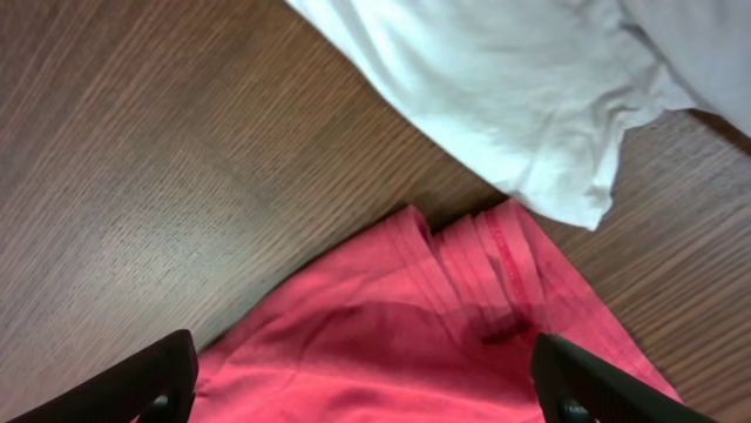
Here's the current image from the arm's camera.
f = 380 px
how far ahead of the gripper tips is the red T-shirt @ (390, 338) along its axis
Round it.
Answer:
9 cm in the pointing direction.
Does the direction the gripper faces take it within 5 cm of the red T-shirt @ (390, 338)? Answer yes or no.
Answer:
no
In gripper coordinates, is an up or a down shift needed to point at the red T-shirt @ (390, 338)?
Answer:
You'd move down.
